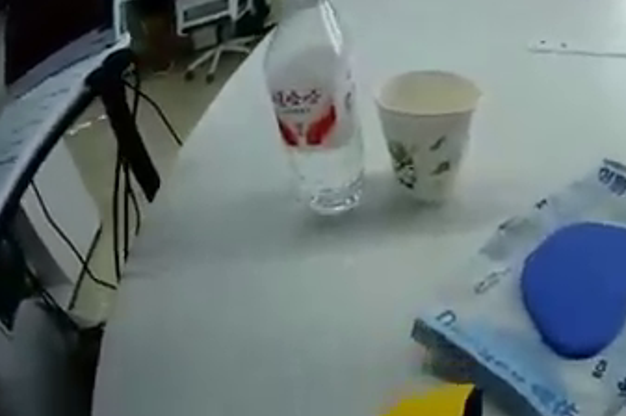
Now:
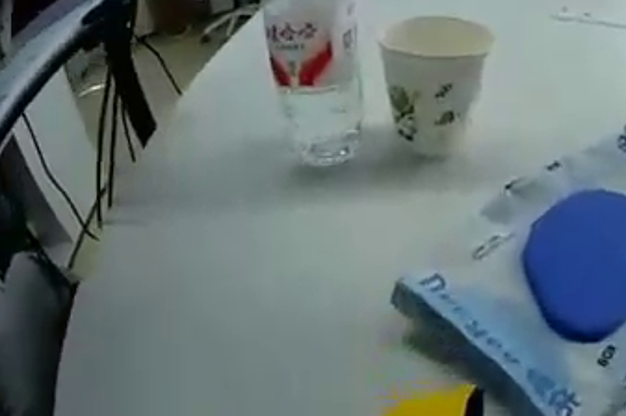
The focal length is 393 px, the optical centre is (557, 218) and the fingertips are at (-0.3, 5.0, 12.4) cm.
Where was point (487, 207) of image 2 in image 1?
[485, 246]
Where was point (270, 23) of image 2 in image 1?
[275, 88]
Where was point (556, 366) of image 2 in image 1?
[556, 381]
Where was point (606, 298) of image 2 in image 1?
[596, 319]
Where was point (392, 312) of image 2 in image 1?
[412, 346]
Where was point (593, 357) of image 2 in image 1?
[588, 371]
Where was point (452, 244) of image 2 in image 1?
[455, 282]
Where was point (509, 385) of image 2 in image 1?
[517, 399]
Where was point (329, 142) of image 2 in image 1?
[335, 192]
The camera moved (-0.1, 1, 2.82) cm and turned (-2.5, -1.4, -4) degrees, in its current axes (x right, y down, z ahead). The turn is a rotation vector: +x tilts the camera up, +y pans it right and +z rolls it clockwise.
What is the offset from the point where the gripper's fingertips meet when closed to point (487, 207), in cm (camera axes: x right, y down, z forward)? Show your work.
Match in image 1: (485, 246)
Lens distortion: small
Corrected for the turn = (485, 246) rotated by (2.5, 1.4, 4) degrees = (494, 224)
Shift in y = 224 − 207 = 17 px
Pixels from centre = 224 − 218 = 6 px
Depth = (focal length × move down − pixels from centre × move ahead) ÷ shift = (393 × 1 − 6 × 2.82) ÷ 17 = (393 − 16.92) ÷ 17 = 376.08 ÷ 17 = 22.1 cm
Right of the camera = (x − centre x) × depth ÷ focal length = (487 − 557) × 22.1 ÷ 393 = -3.9 cm
Down from the camera = (y − centre y) × depth ÷ focal length = (207 − 218) × 22.1 ÷ 393 = -0.6 cm
From the fingertips = (right, down, depth) − fingertips = (-3.9, -0.6, 22.1) − (-0.3, 5.0, 12.4) = (-3.6, -5.6, 9.7) cm
Between the fingers? no
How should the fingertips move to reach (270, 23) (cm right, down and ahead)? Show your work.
Match in image 1: (275, 88)
Lens distortion: too large to triangulate
Depth by eye ≈ 14.7 cm
Right of the camera ≈ -15.2 cm
Down from the camera ≈ -10.3 cm
From the fingertips = (right, down, depth) − fingertips = (-15.2, -10.3, 14.7) − (-0.3, 5.0, 12.4) = (-14.9, -15.3, 2.3) cm
Between the fingers? no
